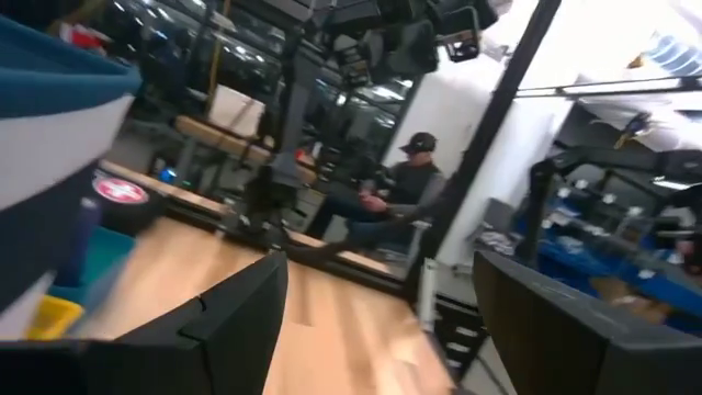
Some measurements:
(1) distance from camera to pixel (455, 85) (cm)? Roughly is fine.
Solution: I'd estimate 378 cm.
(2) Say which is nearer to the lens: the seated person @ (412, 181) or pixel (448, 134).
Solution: The seated person @ (412, 181) is closer to the camera.
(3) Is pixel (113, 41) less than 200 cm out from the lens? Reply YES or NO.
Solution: NO
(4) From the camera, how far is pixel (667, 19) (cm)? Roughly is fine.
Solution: It's 203 cm away.
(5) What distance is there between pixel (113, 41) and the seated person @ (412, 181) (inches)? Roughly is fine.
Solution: Around 142 in, point to point.
